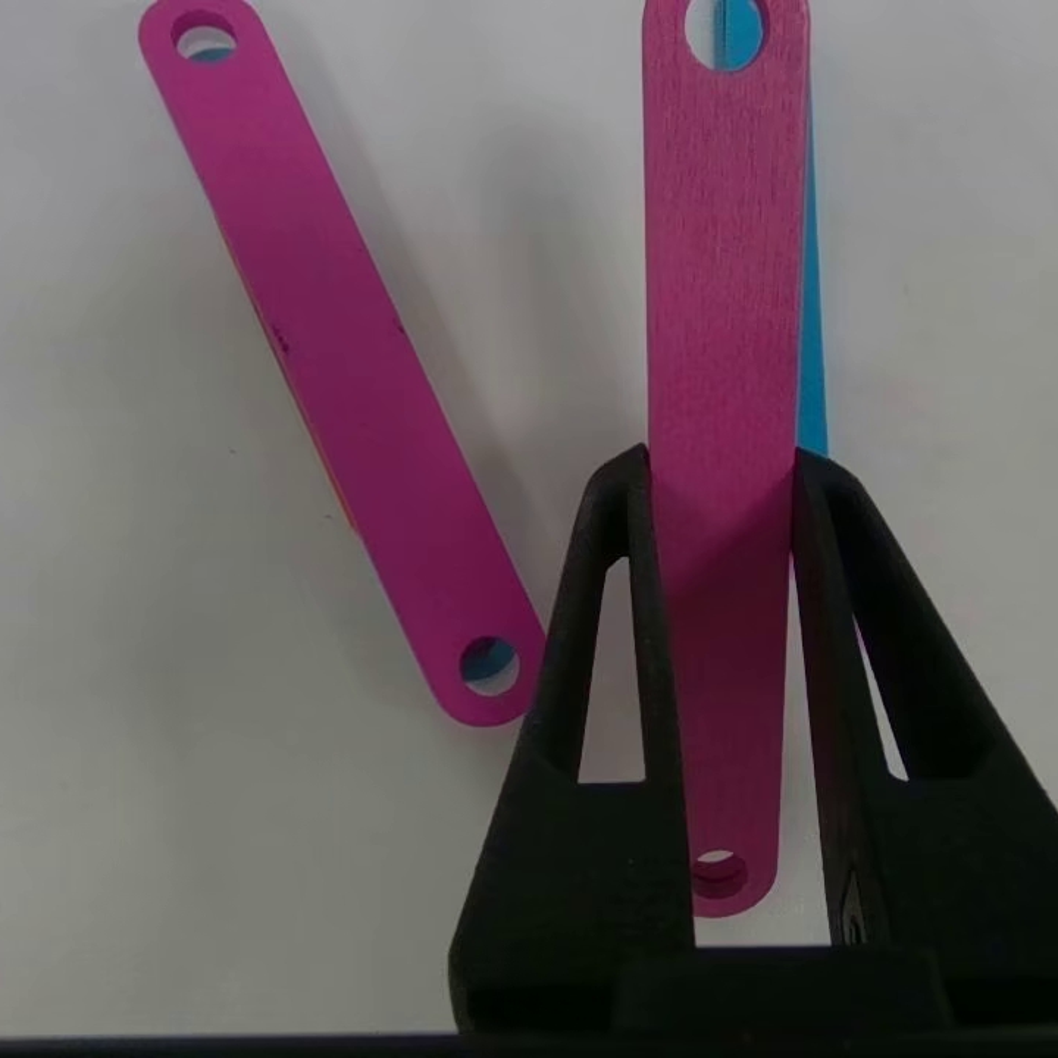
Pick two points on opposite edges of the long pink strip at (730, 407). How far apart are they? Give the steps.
Physical span ≈ 10.8 cm
Opposite edges: (726, 65), (736, 913)
Span in pixels = √((736 - 726)² + (913 - 65)²) = 848 px
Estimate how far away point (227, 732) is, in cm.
14.6
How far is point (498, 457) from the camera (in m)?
0.166
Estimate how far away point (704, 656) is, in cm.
12.0
